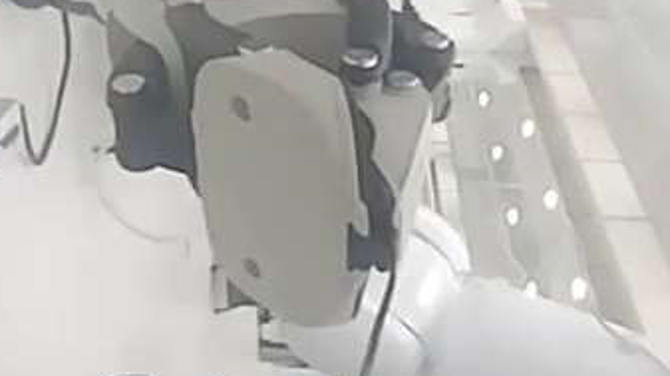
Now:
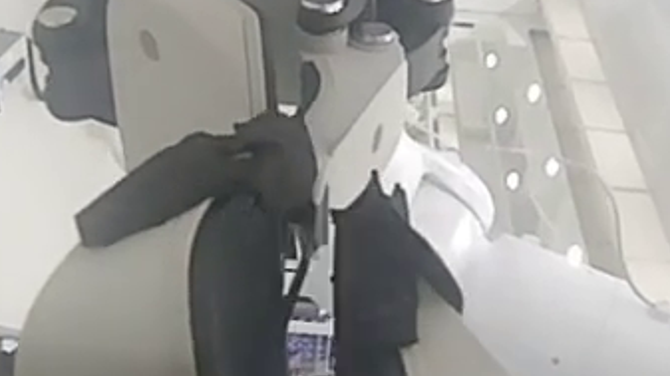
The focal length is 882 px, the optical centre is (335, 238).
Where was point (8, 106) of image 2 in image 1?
[4, 172]
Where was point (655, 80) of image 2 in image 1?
[646, 109]
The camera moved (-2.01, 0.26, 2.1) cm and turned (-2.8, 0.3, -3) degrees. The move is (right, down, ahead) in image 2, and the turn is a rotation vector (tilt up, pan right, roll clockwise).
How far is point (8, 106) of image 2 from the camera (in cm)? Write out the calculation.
Match in image 1: (4, 172)
Lens distortion: small
With the camera's turn undone = (4, 172) rotated by (2.8, -0.3, 3) degrees = (2, 111)
Shift in x = 2 − 8 = -6 px, too small to triangulate
Estimated depth ≈ 239.1 cm
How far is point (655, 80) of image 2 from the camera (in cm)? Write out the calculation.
Match in image 1: (646, 109)
Lens distortion: small
With the camera's turn undone = (646, 109) rotated by (2.8, -0.3, 3) degrees = (651, 81)
Shift in x = 651 − 655 = -4 px, too small to triangulate
Estimated depth ≈ 595.7 cm
